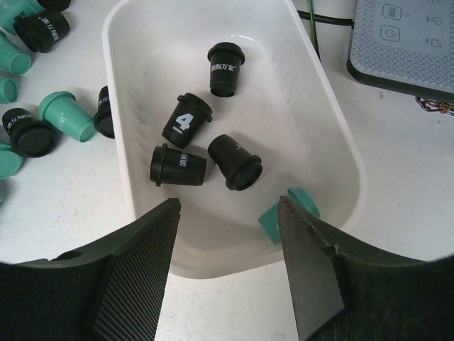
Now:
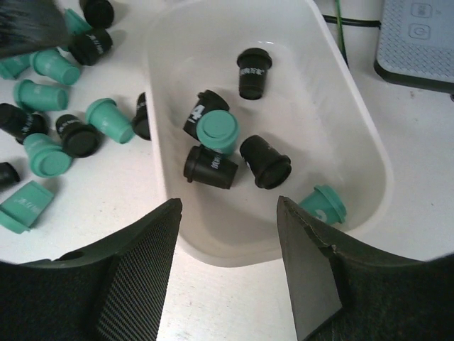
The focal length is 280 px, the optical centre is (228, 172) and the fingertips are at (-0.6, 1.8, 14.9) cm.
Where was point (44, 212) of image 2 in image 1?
out of view
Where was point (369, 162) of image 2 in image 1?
[342, 162]
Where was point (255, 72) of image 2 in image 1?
[226, 68]
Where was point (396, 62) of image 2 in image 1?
[368, 63]
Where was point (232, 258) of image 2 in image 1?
[202, 266]
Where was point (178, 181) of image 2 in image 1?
[145, 183]
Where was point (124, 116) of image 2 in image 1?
[84, 112]
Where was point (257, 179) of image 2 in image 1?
[228, 180]
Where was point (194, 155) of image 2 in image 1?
[160, 156]
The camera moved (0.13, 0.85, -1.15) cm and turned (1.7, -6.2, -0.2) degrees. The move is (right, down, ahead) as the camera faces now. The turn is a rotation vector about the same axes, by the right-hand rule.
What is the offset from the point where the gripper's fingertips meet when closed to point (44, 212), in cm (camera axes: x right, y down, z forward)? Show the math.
Same point in image 1: out of view, so can't triangulate
Estimated depth ≈ 27.1 cm
Right of the camera ≈ -18.1 cm
Down from the camera ≈ 3.9 cm
Offset = (right, down, depth) − fingertips = (-18.1, 3.9, 27.1) − (-0.6, 1.8, 14.9) = (-17.5, 2.1, 12.2) cm
Between the fingers? no
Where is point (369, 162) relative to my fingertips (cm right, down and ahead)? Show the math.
Same point in image 1: (342, 162)
Lens distortion: small
Corrected for the turn = (342, 162) rotated by (-1.7, 6.2, 0.2) degrees = (379, 170)
Parallax in x = 379 − 369 = 10 px
Pixels from centre = 379 − 228 = 151 px
Depth = (focal length × move right − pixels from centre × move ahead) / parallax = (280 × 0.13 − 151 × (-1.15)) / 10 = (36.4 − (-173.65)) / 10 = 210.05 / 10 = 21.0 cm
Right of the camera = (x − centre x) × depth / focal length = (369 − 228) × 21.0 / 280 = 10.6 cm
Down from the camera = (y − centre y) × depth / focal length = (162 − 172) × 21.0 / 280 = -0.8 cm
Offset = (right, down, depth) − fingertips = (10.6, -0.8, 21.0) − (-0.6, 1.8, 14.9) = (11.2, -2.6, 6.1) cm
Between the fingers? no
